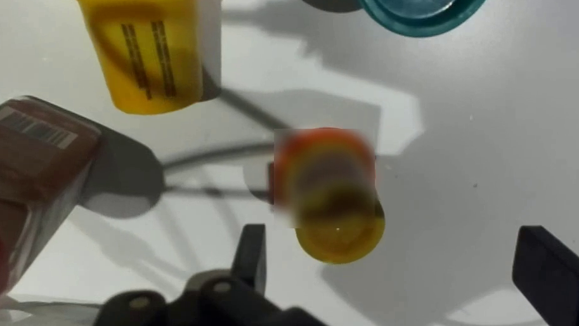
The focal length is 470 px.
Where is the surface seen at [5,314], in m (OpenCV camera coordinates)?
(-0.152, 0.081, 0.252)

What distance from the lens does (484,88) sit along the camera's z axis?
9.08 inches

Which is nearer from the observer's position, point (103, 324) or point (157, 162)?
point (103, 324)

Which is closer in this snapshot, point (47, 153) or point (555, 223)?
point (47, 153)

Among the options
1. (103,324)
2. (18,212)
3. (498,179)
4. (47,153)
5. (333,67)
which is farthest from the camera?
(498,179)

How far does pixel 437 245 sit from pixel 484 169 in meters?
0.052

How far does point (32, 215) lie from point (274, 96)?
11.6 centimetres

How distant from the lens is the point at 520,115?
0.237 m

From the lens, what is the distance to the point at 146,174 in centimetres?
24.1

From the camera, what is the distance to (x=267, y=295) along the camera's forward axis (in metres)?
0.275

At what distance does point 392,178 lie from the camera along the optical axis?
0.249 metres

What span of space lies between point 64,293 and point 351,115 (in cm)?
18.8

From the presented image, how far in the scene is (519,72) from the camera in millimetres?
228

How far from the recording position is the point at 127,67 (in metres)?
0.181

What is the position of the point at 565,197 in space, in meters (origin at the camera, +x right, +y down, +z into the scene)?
(0.156, 0.020, 0.258)

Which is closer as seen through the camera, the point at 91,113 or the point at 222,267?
the point at 91,113

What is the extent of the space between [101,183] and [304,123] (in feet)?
0.355

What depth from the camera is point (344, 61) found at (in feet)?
0.730

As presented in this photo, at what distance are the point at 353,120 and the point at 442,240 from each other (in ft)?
0.303

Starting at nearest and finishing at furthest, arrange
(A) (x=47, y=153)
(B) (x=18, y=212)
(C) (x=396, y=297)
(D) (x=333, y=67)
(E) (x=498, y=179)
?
(B) (x=18, y=212) < (A) (x=47, y=153) < (D) (x=333, y=67) < (E) (x=498, y=179) < (C) (x=396, y=297)

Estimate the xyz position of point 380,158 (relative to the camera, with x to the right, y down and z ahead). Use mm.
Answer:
(48, -2, 244)

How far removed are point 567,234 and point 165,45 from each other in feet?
0.806

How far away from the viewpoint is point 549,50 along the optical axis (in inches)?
8.83
